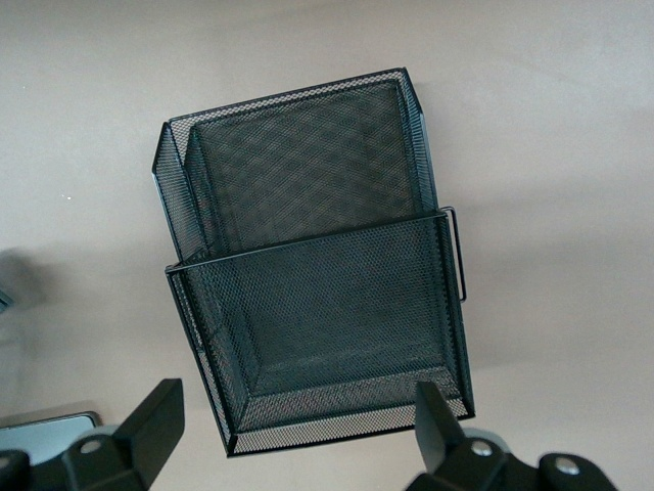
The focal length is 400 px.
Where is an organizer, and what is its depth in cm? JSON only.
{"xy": [314, 283], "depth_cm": 49.7}
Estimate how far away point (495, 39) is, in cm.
43.5
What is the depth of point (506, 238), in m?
0.48
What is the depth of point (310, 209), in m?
0.48
